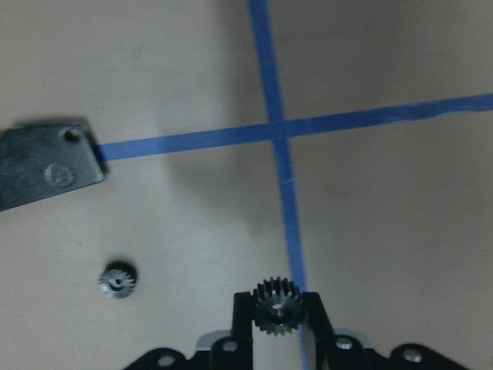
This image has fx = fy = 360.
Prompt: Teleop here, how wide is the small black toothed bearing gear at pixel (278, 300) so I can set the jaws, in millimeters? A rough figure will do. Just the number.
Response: 19

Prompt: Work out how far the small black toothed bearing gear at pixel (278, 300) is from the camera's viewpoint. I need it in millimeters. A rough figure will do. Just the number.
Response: 144

